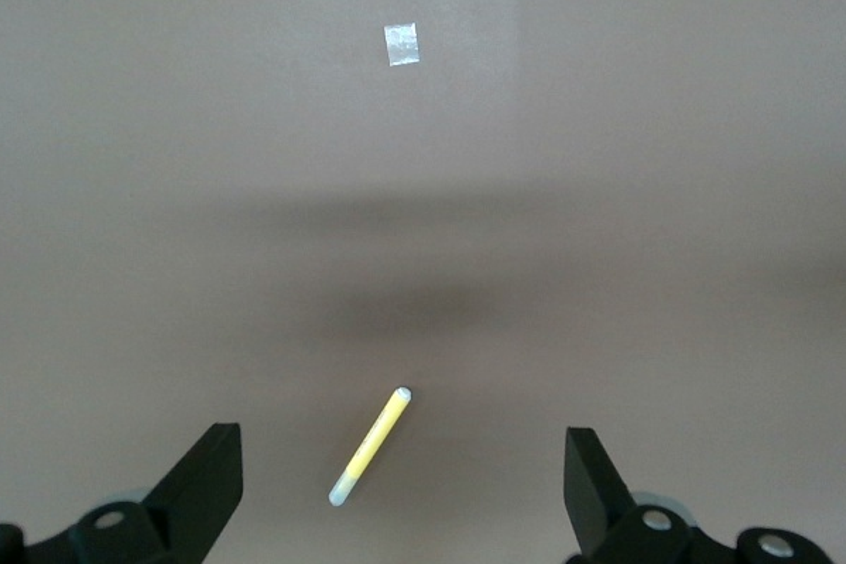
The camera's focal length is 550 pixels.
Tell me the sideways distance I'd have to cover to line up with the small white scrap at pixel (401, 41). (in centimetres) Roughly is fine. Reply in plain English. Answer: Relative to the jaws, the side-to-side position of the small white scrap at pixel (401, 41) is 2 cm to the left.
right of the claw: the yellow pen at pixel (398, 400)? Yes or no? Answer: No
Does the hand have to go higher or lower in its camera image to point at the small white scrap at pixel (401, 41)? Reply in plain English. Answer: In the gripper's camera frame, the direction toward the small white scrap at pixel (401, 41) is up.
What's the approach-axis offset to the small white scrap at pixel (401, 41) from the fingertips? (in centimetres) Roughly is fine. Reply in plain English. Answer: The remaining forward travel before the fingers are even with the small white scrap at pixel (401, 41) is 28 cm.
